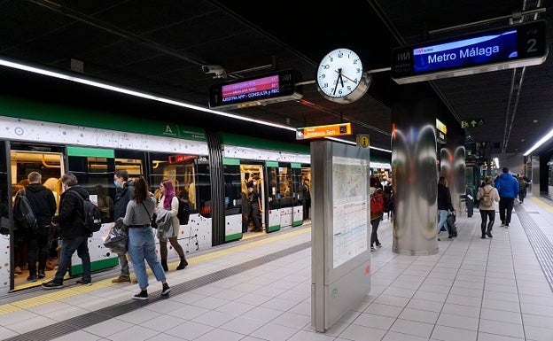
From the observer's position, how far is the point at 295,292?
14.4 feet

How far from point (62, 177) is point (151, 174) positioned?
1556 millimetres

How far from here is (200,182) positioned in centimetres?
714

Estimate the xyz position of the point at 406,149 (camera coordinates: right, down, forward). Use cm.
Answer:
(237, -39, 644)

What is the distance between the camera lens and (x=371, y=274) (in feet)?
17.0

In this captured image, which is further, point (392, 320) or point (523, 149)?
point (523, 149)

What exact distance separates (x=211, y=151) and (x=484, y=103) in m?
6.37

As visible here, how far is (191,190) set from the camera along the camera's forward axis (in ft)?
22.8

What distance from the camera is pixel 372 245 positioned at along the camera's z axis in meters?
7.03

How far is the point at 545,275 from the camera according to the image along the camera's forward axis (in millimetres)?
4949

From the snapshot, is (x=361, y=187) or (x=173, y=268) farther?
(x=173, y=268)

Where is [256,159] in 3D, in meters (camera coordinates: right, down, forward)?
(-0.51, -0.27, 9.04)

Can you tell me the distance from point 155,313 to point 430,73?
3769mm

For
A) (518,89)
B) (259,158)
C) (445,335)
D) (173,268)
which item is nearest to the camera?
(445,335)

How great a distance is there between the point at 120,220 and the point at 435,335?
12.7 ft

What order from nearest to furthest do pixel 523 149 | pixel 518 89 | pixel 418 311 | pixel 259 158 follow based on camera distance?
pixel 418 311 < pixel 518 89 < pixel 259 158 < pixel 523 149

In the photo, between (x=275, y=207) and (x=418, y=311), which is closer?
(x=418, y=311)

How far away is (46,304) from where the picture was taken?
4102mm

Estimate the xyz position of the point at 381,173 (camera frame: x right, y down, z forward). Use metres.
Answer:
(5.82, 0.15, 19.53)

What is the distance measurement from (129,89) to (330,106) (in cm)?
431

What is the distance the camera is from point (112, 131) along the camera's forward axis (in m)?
5.62

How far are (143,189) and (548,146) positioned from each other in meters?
25.2

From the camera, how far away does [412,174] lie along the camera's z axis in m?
6.32
